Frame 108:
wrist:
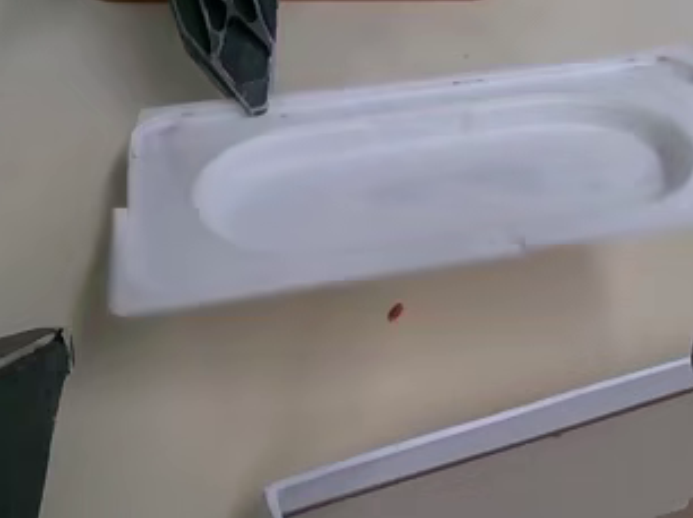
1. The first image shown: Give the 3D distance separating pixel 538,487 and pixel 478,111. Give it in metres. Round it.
0.11 metres.
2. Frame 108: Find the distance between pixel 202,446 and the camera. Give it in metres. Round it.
0.22 metres.
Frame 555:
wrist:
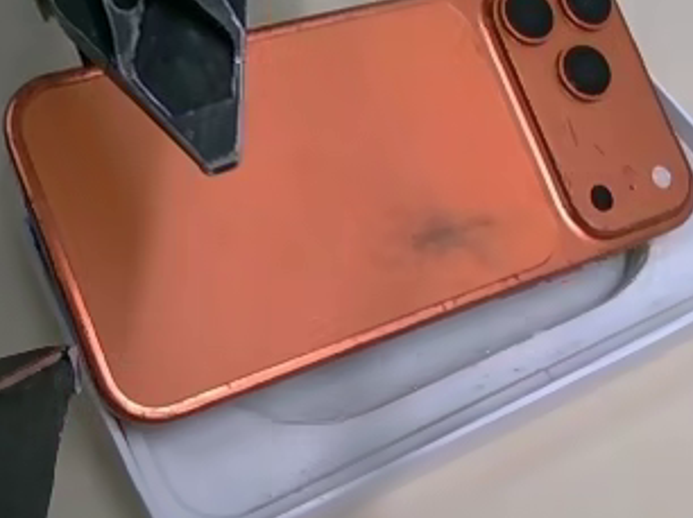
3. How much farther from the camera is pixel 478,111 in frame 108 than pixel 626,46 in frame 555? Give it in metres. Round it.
0.05 metres.
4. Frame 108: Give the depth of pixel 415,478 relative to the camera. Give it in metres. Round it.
0.22 metres.
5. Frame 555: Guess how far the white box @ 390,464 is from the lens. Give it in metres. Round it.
0.19 metres.
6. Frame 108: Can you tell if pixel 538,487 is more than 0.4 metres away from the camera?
No.
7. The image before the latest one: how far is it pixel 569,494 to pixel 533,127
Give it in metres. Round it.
0.11 metres.
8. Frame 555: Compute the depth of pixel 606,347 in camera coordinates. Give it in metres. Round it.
0.22 metres.
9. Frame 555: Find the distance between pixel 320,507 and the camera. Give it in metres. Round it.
0.19 metres.
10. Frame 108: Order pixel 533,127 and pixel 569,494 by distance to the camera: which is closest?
Pixel 569,494.
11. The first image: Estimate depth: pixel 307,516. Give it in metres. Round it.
0.21 metres.
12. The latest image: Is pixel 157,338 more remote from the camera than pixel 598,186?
No.
